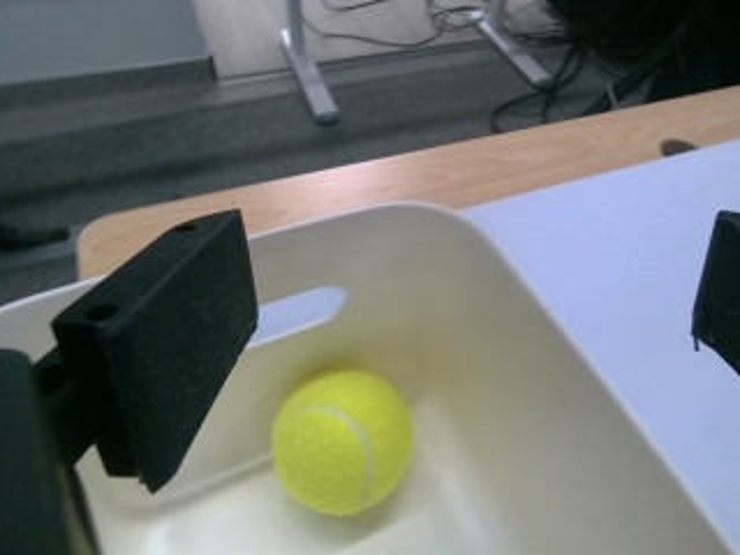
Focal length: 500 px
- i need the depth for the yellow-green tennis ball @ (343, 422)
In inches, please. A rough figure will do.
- Around 9 in.
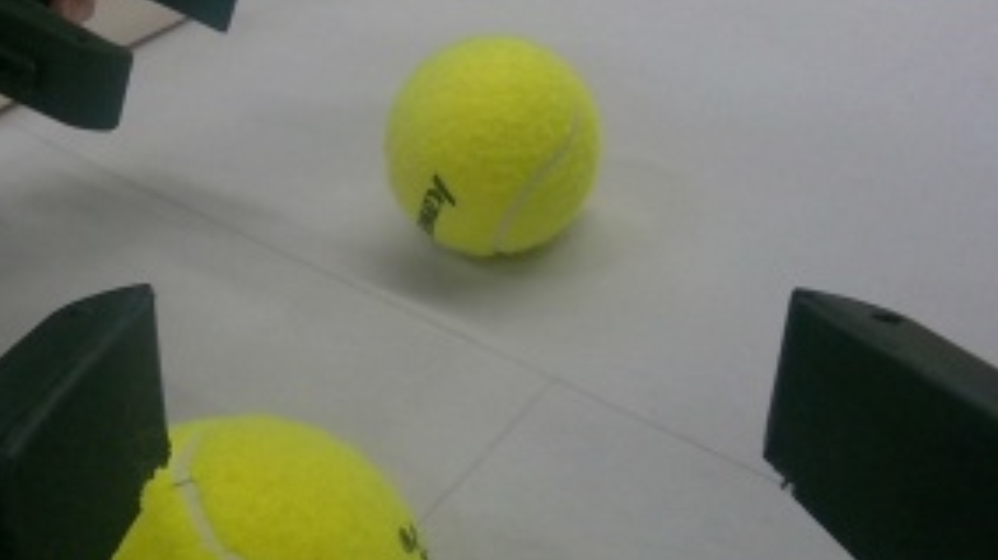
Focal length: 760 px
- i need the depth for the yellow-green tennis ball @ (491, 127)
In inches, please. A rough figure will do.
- Around 8 in.
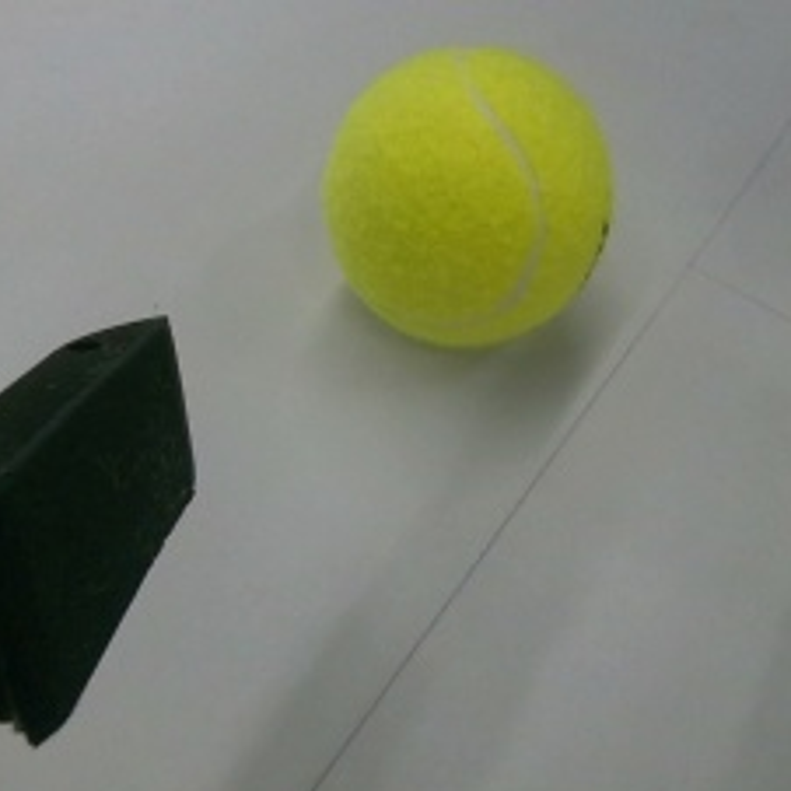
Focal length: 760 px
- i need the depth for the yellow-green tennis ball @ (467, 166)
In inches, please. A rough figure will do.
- Around 6 in.
